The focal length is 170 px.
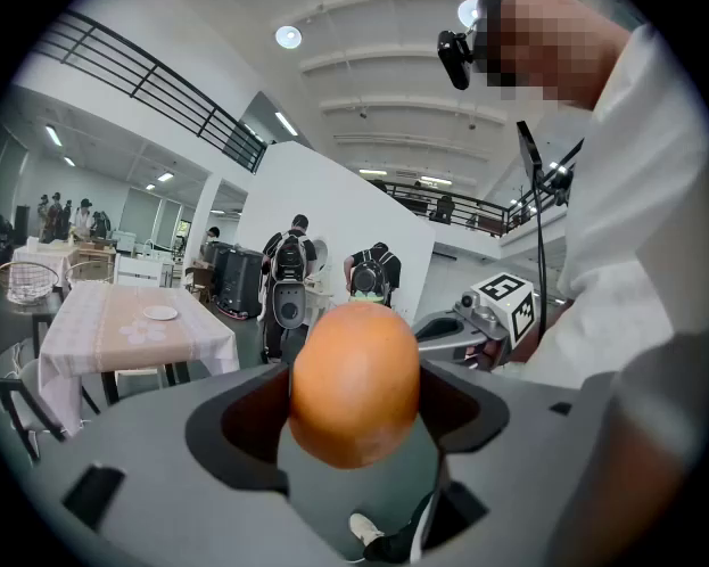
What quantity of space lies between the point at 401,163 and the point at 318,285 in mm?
6571

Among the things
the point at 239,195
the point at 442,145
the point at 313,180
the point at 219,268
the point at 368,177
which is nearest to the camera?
the point at 219,268

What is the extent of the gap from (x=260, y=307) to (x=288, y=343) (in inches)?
37.58

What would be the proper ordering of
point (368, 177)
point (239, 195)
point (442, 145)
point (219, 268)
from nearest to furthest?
point (219, 268) < point (239, 195) < point (442, 145) < point (368, 177)

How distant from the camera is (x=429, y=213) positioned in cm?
430.8

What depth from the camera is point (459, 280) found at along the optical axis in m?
4.306

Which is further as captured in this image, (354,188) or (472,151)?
(472,151)

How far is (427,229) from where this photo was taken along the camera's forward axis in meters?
2.329

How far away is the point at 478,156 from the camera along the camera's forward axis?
14.160ft

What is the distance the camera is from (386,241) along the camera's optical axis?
249.5 cm

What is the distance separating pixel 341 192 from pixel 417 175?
5.210 m

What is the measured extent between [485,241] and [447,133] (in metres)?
3.906

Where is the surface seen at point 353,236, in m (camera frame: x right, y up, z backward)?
(-0.018, 0.747, -2.644)

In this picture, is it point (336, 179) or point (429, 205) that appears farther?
point (429, 205)

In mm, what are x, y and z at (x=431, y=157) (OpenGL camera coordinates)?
(2934, 4763, -5279)

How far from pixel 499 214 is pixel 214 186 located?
6.637 meters

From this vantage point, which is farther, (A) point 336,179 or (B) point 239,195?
(B) point 239,195

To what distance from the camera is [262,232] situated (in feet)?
10.363

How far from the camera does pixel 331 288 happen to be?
271.9 cm

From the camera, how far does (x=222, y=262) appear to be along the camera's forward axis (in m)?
2.507

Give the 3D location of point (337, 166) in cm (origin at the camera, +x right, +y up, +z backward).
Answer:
(-31.1, 211.7, -273.7)

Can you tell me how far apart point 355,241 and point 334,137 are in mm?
5900

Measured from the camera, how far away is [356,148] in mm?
5869
